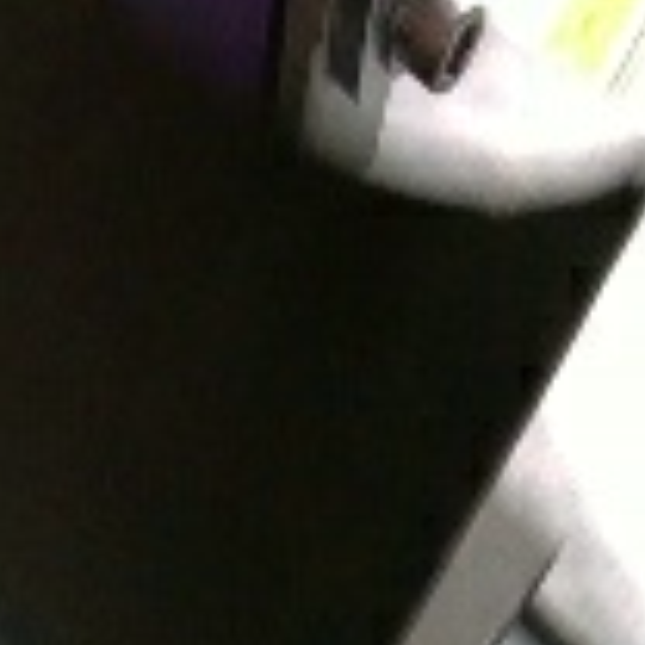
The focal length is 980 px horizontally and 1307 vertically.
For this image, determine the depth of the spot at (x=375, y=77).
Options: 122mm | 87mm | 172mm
122mm

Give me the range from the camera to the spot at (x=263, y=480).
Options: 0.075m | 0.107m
0.107m

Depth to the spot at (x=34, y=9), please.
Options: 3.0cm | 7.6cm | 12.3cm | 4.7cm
12.3cm

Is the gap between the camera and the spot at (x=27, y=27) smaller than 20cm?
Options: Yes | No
Yes

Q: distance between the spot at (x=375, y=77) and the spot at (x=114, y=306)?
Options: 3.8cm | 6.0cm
3.8cm

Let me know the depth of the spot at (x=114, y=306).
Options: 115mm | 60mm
115mm

